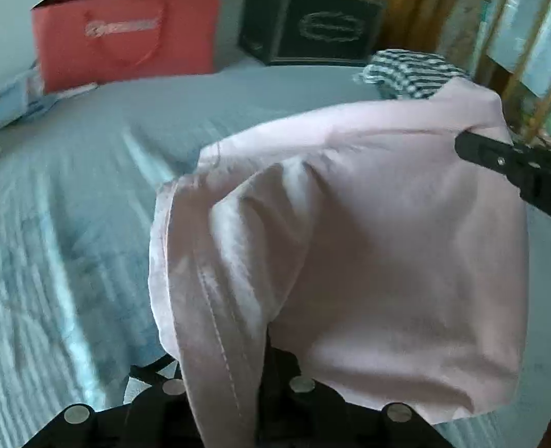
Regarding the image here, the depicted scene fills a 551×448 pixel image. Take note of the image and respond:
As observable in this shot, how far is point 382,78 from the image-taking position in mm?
539

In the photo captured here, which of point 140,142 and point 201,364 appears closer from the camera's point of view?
point 201,364

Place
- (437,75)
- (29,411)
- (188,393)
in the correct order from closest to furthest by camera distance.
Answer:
(188,393), (29,411), (437,75)

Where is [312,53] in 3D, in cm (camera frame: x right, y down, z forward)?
(8.3, -33.8, 56.9)

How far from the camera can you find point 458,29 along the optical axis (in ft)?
3.271

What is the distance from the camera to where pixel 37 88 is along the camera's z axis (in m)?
0.377

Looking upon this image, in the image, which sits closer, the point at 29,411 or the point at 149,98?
the point at 29,411

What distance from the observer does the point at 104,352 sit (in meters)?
0.196

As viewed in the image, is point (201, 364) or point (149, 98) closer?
point (201, 364)

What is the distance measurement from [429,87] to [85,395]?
2.073 ft

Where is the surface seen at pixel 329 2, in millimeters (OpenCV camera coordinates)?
(115, -410, 484)

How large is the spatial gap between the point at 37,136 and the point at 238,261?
38.8 centimetres

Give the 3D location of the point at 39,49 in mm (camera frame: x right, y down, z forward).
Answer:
(-339, -275, 326)

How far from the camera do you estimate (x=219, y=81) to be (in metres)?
0.469

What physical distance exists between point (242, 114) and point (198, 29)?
16.2cm

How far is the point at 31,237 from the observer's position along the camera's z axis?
0.774 feet

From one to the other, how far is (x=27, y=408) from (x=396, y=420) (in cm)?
24.2

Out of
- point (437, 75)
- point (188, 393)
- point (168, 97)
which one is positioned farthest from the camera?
point (437, 75)

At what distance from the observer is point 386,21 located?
883mm

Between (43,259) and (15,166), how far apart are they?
0.154 metres

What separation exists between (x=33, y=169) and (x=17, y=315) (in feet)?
0.601

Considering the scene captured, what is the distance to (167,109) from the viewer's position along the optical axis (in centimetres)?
39.5

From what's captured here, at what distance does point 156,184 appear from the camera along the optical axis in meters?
0.308
